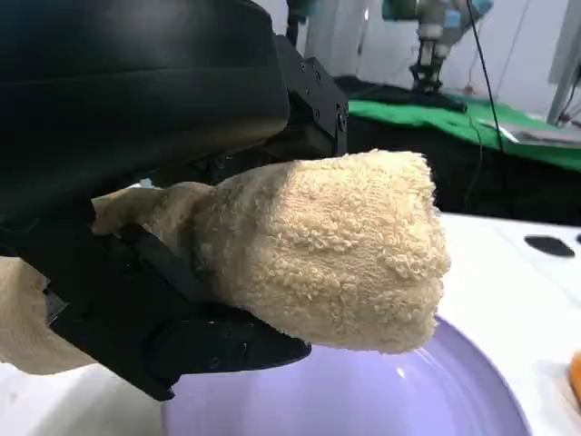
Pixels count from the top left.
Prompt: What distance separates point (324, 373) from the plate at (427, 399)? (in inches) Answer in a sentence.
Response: In the real scene, point (324, 373) and the plate at (427, 399) are separated by 2.6 in, point to point.

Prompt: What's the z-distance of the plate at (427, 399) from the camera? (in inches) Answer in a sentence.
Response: In camera coordinates, the plate at (427, 399) has a depth of 8.7 in.

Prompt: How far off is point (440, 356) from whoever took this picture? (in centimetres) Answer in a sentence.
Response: From where the picture was taken, point (440, 356) is about 24.2 cm away.

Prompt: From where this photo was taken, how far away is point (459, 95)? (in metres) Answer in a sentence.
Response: The distance from the camera to point (459, 95) is 1.306 m.

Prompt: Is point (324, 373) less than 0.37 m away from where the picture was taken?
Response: Yes.

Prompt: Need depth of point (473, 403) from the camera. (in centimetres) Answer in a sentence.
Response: The range from the camera to point (473, 403) is 21.1 cm.

